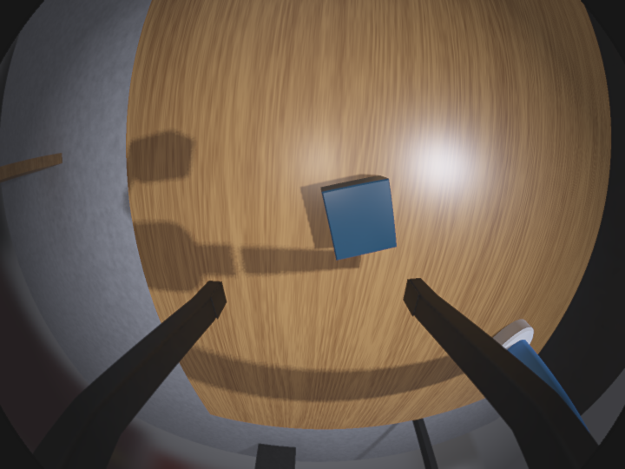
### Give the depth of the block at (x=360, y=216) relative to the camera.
4.4 in

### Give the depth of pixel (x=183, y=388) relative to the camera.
57.2 in

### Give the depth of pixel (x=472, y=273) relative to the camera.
5.7 in

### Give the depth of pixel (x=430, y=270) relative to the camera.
5.6 in

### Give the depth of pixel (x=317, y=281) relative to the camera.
5.7 in

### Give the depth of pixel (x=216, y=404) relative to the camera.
8.8 in

